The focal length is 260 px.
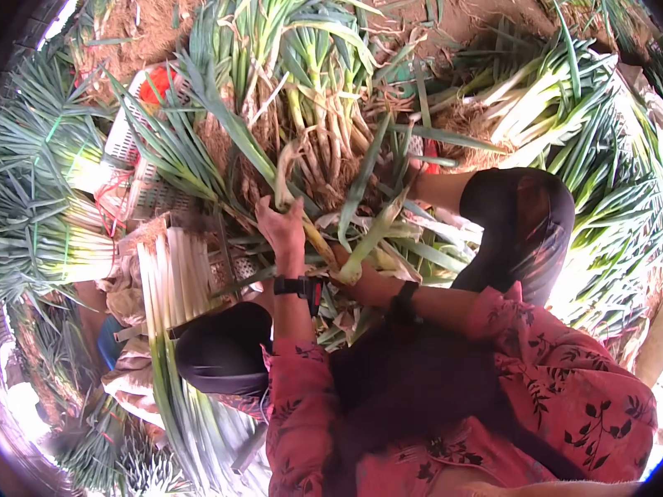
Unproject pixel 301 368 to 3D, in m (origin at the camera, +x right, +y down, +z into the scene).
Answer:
(-0.042, 0.169, 0.328)

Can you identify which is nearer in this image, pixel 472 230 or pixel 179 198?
pixel 472 230

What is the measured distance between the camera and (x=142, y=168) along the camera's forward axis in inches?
22.00

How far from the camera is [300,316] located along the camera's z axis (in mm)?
370

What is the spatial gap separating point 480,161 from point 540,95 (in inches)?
13.70

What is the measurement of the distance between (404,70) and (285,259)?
2.517 feet

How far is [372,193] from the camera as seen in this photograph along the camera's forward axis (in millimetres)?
660

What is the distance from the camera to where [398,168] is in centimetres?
63.1

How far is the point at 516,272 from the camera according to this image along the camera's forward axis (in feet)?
1.021

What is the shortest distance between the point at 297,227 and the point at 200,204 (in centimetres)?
63.3

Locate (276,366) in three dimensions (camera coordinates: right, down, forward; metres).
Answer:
(-0.079, 0.168, 0.329)

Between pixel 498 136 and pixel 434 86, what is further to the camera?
pixel 434 86

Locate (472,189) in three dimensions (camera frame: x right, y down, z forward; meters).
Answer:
(0.264, -0.110, 0.417)

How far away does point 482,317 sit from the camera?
0.308 m

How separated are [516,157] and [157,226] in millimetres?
986

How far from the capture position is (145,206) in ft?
2.100

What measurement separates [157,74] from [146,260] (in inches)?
23.30

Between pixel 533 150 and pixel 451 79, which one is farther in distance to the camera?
pixel 451 79

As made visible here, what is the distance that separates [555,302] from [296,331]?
2.497 ft

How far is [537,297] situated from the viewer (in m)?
0.311

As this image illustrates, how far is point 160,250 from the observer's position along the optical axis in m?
0.600
